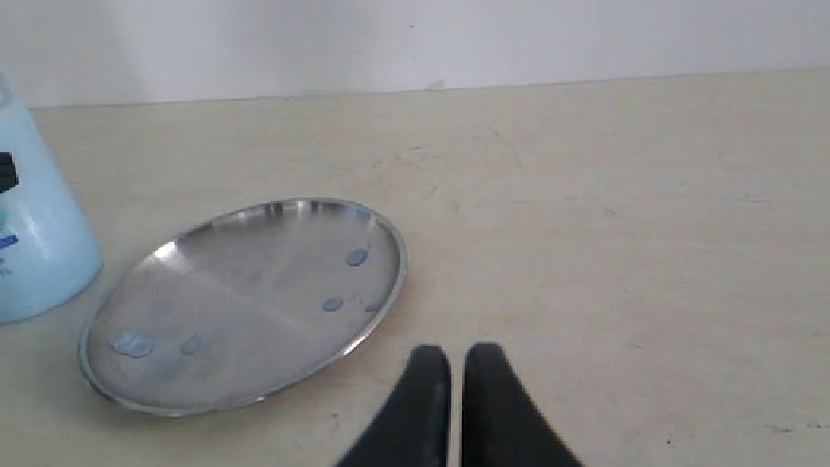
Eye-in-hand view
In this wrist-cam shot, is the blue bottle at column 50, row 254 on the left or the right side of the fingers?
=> left
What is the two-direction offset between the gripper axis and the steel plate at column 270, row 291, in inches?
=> 4.9 in to the left and 5.8 in down
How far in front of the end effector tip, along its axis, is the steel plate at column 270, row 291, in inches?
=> 12.7 in
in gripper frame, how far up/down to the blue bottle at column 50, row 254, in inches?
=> 4.9 in down
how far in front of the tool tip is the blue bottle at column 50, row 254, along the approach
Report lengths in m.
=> 0.334 m
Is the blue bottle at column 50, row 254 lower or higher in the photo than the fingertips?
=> higher
